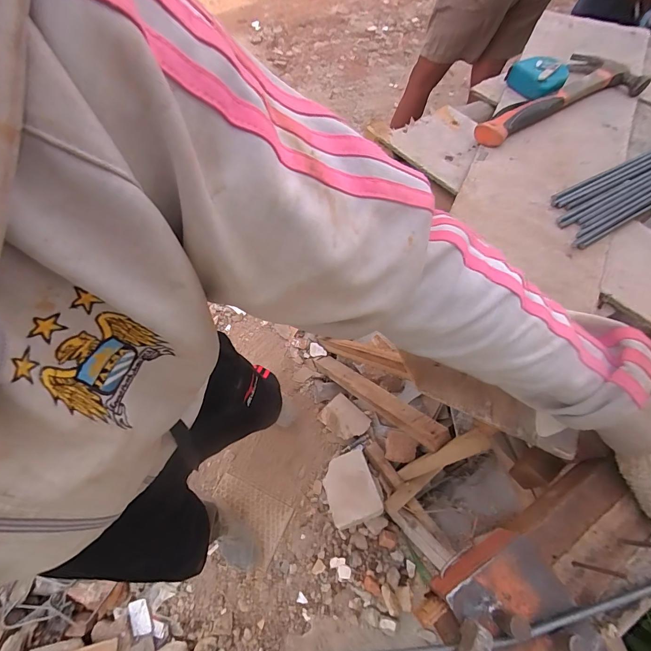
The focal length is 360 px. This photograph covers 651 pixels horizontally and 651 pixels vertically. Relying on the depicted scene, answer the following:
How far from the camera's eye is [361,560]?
42.45 inches

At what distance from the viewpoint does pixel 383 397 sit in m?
1.089

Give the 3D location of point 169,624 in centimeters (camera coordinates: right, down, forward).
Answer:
(-45.4, 86.8, 102.1)

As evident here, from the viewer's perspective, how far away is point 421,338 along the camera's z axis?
0.271 meters

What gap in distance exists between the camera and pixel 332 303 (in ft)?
0.732

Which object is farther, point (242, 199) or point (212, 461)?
point (212, 461)

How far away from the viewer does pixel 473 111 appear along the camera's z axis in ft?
2.093

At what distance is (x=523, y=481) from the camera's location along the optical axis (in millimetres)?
460

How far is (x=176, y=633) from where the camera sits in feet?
3.318

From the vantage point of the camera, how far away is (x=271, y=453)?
1.259 meters

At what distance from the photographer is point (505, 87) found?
2.057 feet

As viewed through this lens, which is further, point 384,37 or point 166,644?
point 384,37

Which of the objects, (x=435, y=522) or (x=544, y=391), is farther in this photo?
(x=435, y=522)

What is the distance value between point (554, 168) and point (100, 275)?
0.614m

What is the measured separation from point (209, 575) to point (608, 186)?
4.450ft

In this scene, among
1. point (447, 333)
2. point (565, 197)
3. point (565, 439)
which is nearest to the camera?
point (447, 333)

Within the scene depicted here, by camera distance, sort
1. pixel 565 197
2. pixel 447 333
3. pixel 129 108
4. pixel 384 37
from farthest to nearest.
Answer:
pixel 384 37, pixel 565 197, pixel 447 333, pixel 129 108

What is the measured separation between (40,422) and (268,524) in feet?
3.796

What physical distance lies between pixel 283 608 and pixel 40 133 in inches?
51.41

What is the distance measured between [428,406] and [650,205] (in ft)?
2.872

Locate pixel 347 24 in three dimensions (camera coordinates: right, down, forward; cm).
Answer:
(13.4, -183.9, 219.5)

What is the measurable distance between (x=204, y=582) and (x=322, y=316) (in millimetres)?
1212

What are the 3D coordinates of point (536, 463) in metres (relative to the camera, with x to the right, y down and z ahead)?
(0.261, 0.170, 0.439)
